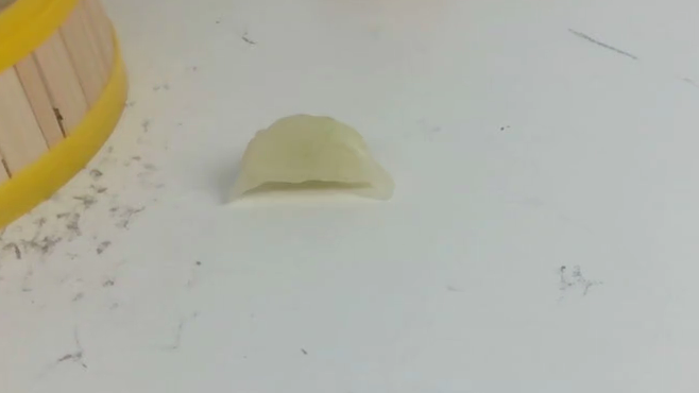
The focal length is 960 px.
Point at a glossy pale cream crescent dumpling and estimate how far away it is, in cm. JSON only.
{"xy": [305, 154], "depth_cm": 34.8}
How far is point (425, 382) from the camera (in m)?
0.289
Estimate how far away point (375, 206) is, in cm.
35.2
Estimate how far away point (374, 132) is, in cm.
38.6
